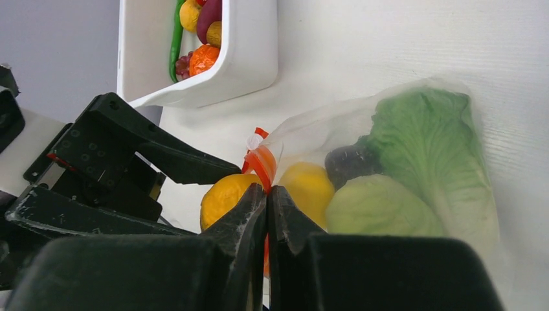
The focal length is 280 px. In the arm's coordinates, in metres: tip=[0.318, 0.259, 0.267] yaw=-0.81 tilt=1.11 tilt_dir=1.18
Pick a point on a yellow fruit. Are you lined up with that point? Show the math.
Yellow fruit: at (223, 194)
Spot straight below the gripper: (398, 183)
Offset right in the picture ≈ -0.054 m
Offset up in the picture ≈ -0.006 m
Picture right, in the arm's axes = (cos(yaw), sin(yaw)) = (cos(-0.81), sin(-0.81)) = (0.689, -0.724)
Picture up, in the arm's axes = (-sin(yaw), cos(yaw)) = (0.724, 0.689)
Move = offset right × picture right + offset up × picture up = -0.054 × (0.689, -0.724) + (-0.006) × (0.724, 0.689) = (-0.042, 0.035) m
New position = tip + move = (0.318, 0.259) + (-0.042, 0.035) = (0.276, 0.294) m
Length of the move = √((-0.042)² + 0.035²) = 0.055 m
Lined up (within 0.02 m)? 0.055 ≥ 0.02, so no
